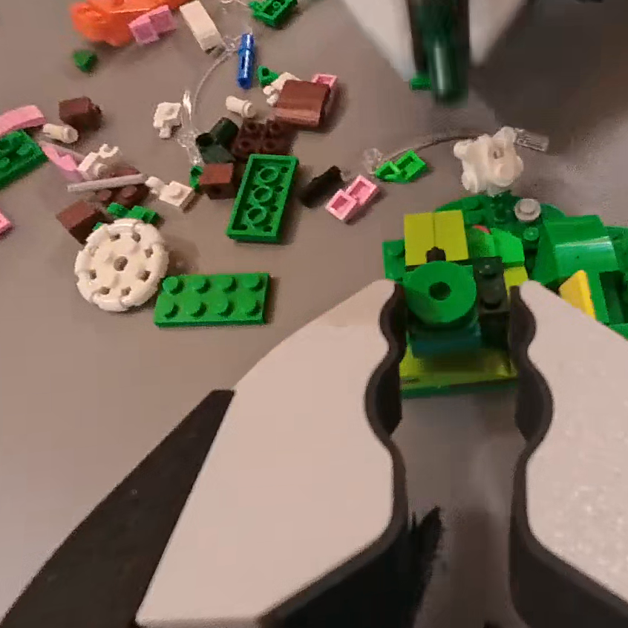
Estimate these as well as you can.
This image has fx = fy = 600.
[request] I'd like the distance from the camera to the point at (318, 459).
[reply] 8.3 cm
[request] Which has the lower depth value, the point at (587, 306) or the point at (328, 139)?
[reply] the point at (587, 306)
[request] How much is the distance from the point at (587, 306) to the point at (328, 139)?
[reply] 11.2 cm
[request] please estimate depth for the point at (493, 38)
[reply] 11.5 cm
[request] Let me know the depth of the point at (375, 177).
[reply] 19.9 cm
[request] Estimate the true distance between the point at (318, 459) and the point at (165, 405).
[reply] 10.3 cm
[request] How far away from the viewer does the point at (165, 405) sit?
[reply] 17.9 cm
